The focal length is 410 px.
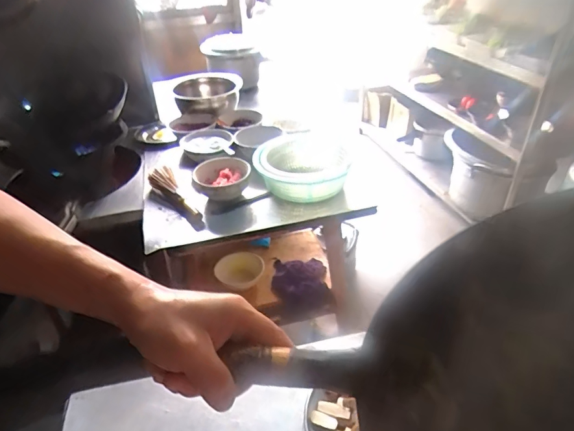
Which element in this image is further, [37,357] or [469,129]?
[469,129]

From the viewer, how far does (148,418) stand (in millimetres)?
563

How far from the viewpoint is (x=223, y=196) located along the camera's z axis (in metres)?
1.07

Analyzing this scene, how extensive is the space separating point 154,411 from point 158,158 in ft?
2.79

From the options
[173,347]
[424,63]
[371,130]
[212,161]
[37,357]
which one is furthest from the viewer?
[371,130]

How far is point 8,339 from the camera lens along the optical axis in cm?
120.0

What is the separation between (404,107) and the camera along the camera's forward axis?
2144 millimetres

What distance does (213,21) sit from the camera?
81.37 inches

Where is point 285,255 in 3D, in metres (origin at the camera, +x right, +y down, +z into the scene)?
(-0.005, 0.138, 1.418)

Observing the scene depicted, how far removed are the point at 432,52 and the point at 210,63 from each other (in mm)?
1048

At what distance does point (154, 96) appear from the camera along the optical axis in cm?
136.5

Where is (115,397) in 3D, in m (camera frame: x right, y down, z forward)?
(-0.244, 0.258, 0.583)

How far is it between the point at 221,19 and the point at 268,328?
2050 mm

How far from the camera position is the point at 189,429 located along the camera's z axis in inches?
21.82

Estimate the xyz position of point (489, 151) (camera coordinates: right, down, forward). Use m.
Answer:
(0.814, -0.257, 1.654)

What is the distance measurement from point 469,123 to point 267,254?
1005 mm

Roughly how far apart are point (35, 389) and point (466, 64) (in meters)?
1.94

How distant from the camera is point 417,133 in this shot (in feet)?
7.01

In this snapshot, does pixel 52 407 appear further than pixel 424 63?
No

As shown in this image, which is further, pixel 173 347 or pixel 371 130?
pixel 371 130

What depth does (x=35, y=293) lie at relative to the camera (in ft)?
1.16

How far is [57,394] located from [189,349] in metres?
1.13

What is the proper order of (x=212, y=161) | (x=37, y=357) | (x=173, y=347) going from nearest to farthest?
(x=173, y=347) → (x=212, y=161) → (x=37, y=357)
